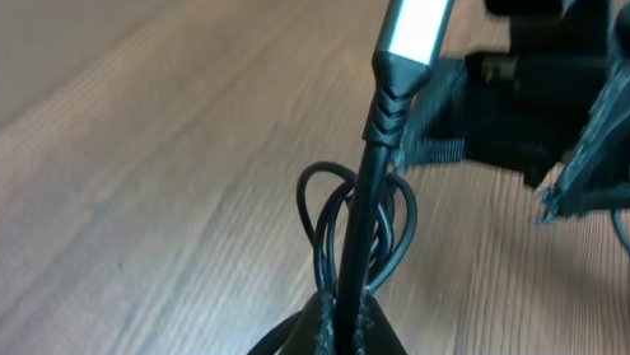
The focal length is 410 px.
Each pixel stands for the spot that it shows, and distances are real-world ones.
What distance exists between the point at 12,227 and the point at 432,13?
0.48 m

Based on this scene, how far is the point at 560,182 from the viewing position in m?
0.14

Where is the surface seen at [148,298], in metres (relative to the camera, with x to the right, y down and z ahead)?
(-0.154, 0.112, 0.400)

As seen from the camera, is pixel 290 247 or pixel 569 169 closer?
pixel 569 169

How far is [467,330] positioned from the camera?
0.41 meters

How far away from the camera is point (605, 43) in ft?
0.66

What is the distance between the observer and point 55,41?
19.76 inches

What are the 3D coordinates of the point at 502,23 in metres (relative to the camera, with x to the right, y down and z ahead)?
(0.340, -0.280, 0.716)

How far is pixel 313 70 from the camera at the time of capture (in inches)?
23.41

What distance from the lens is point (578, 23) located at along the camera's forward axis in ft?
0.67

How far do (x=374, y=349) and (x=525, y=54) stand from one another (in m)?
0.21

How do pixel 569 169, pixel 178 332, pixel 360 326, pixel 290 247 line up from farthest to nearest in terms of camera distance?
pixel 290 247, pixel 178 332, pixel 569 169, pixel 360 326

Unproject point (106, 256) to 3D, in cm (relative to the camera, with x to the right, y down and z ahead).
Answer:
(-20.1, 7.6, 41.9)

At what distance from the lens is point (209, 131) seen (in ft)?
1.69

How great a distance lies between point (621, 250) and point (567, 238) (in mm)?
72

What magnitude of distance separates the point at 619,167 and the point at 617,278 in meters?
0.38

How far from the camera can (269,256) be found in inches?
17.09

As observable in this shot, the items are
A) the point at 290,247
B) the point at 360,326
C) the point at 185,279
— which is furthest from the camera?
the point at 290,247

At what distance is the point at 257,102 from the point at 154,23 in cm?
21.0

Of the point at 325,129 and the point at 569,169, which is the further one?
the point at 325,129

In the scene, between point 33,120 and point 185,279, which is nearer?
point 185,279

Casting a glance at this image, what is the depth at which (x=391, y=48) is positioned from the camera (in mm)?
75

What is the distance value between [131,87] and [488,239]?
0.48m
